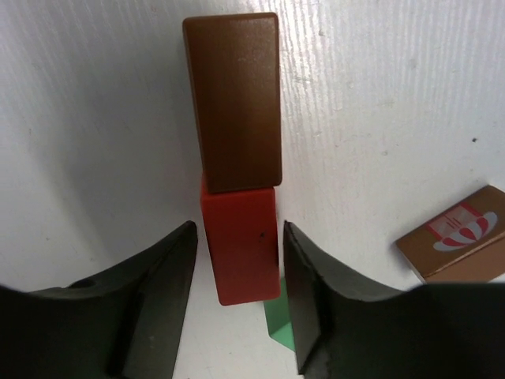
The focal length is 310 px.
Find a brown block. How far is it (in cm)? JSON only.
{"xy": [232, 50], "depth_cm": 9.6}
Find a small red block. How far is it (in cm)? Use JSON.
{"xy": [239, 219], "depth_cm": 12.4}
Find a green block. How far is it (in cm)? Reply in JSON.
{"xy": [276, 308], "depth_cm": 16.9}
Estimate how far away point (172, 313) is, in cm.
10.3
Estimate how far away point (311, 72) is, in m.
0.130
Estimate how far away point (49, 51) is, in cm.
11.6
